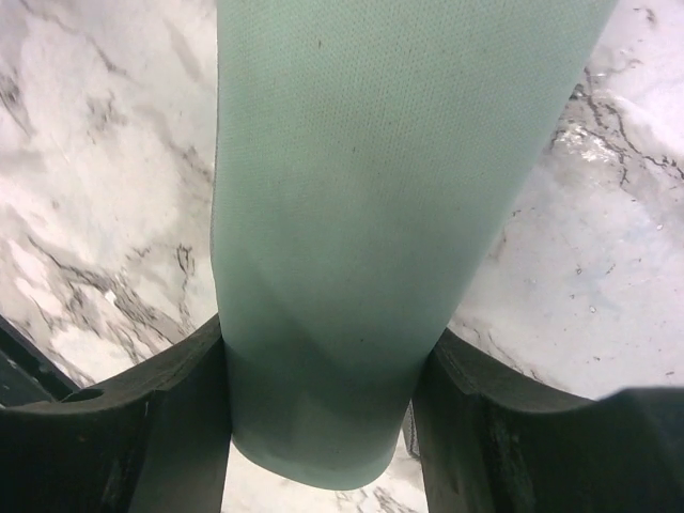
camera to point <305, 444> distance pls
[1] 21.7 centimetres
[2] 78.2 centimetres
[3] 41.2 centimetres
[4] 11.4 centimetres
4
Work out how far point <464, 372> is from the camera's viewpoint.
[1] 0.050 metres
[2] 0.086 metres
2
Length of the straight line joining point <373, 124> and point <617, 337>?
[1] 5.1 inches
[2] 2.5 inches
1
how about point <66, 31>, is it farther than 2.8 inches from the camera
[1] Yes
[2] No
1
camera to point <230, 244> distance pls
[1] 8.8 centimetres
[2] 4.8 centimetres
1
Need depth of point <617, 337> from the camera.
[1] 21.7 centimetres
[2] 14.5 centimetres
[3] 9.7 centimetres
2
